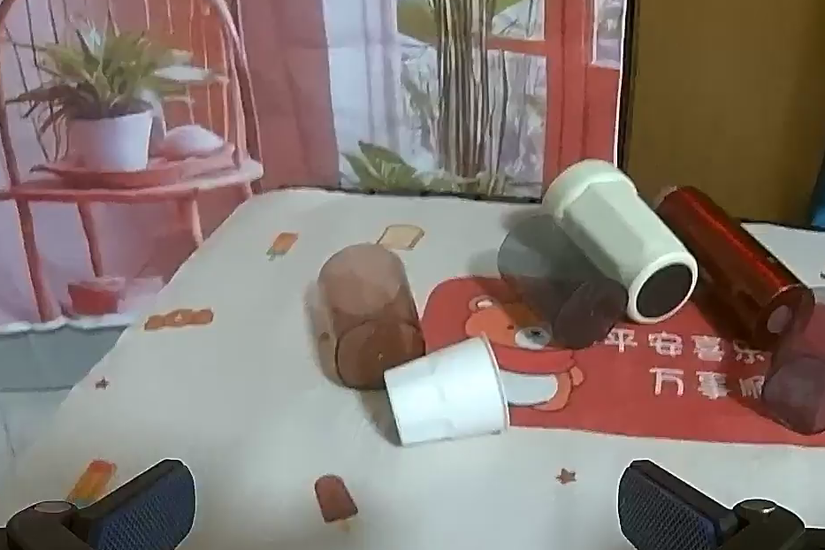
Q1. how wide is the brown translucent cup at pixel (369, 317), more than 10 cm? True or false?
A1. False.

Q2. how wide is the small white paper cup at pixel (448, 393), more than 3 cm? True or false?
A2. True.

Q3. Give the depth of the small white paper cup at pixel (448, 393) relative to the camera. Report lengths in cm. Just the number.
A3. 38.3

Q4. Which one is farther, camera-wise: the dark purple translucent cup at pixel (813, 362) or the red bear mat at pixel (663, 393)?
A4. red bear mat

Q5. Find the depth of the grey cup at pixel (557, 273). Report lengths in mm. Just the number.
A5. 461

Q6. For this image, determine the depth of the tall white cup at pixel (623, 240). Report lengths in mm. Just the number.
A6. 482

